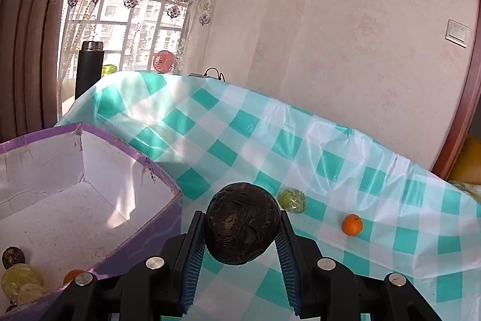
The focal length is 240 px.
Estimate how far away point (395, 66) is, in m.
0.722
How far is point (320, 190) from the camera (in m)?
0.513
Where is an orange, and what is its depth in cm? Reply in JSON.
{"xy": [351, 225], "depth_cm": 42.2}
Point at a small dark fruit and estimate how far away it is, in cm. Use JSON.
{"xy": [243, 216], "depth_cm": 10.8}
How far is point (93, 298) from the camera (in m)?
0.057
